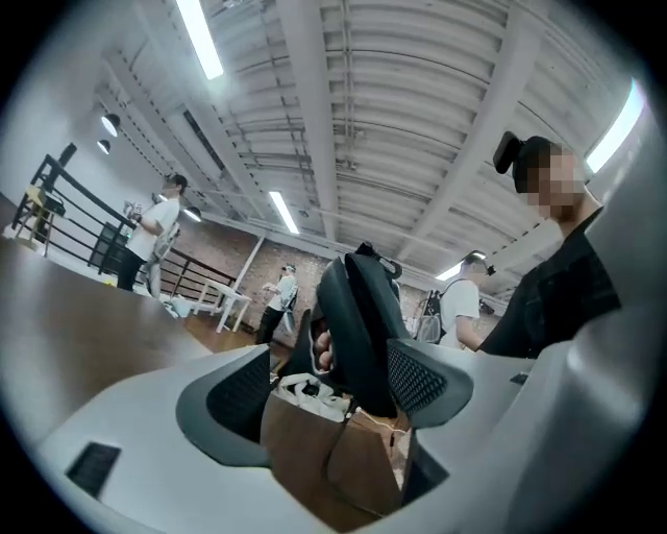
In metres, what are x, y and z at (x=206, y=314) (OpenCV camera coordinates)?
(-2.674, 1.177, 2.843)

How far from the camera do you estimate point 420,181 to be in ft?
5.931

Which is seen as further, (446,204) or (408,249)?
(408,249)

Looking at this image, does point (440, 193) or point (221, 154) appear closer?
point (440, 193)

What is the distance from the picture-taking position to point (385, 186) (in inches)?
84.22

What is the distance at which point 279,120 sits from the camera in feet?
5.384

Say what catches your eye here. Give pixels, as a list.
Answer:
- case (359, 312)

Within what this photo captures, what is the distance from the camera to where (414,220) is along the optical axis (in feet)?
8.219

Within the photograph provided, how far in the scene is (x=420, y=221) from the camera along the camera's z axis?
229.2cm

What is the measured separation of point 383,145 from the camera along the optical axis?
1582mm

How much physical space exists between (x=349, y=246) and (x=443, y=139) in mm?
2632

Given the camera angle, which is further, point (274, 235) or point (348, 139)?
point (274, 235)

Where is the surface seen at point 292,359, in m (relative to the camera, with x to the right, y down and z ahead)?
(-0.261, 0.705, 1.003)

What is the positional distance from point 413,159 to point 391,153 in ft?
0.900

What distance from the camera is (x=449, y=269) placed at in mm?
2383

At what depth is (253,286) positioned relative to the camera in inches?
153.42

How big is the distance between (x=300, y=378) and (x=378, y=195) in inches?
100.15

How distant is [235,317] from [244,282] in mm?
993
